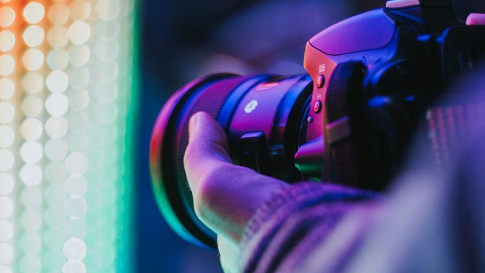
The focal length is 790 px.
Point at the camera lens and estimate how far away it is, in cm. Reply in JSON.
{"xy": [246, 129], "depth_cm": 40.8}
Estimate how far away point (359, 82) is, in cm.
33.0
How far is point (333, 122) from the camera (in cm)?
32.5
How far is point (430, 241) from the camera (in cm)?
23.3
